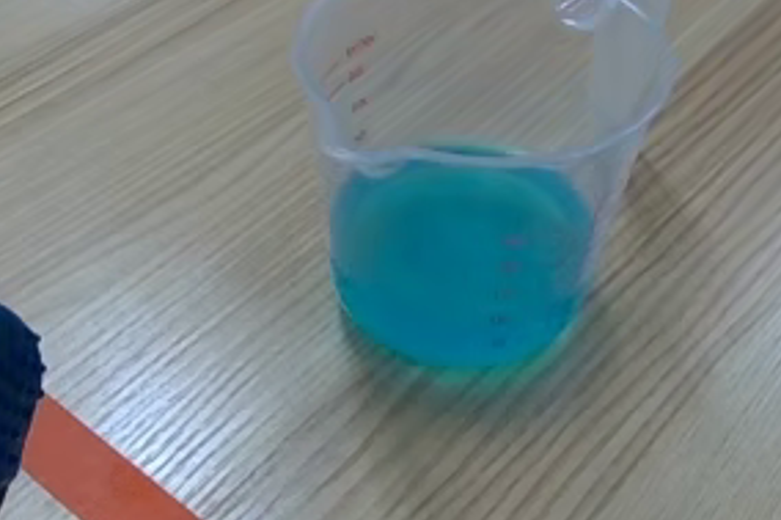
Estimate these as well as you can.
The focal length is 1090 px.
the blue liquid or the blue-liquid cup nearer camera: the blue liquid
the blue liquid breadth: 2.7 inches
